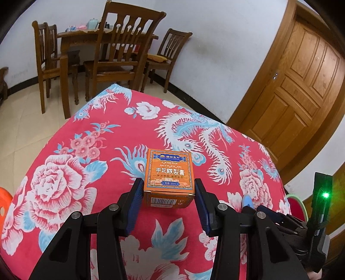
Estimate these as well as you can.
The red floral tablecloth @ column 65, row 172 is at a depth of 140 mm.
Measured from the camera, the closer of pixel column 130, row 161 and pixel column 93, row 218 is pixel column 93, row 218.
The range from the camera to pixel column 160, row 95 is 1647 mm.
Measured from the camera, pixel column 130, row 219 is 74 mm away.
In camera coordinates, pixel column 188, row 161 has a depth of 129 mm.
The distance between the lens and pixel column 181, row 64 is 1501 mm.
The camera sees pixel column 135, row 63 at a depth of 822 mm.
